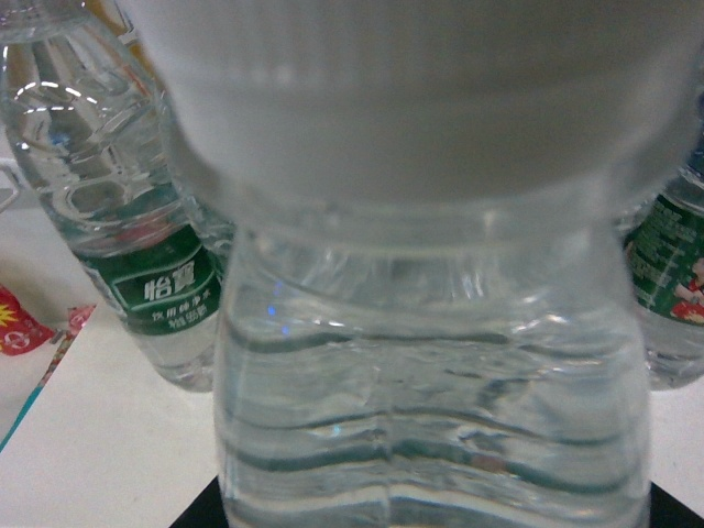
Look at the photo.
point-to-point distance point (22, 30)–point (212, 157) (inches)	3.2
point (77, 389) → point (111, 491) length (inches)	3.2
more distant: point (46, 96) or point (77, 389)	point (77, 389)
range to point (212, 157) (inches)	8.4
further back: point (22, 30) or point (157, 245)	point (157, 245)
depth order point (111, 491) vs point (79, 251) - farther	point (111, 491)
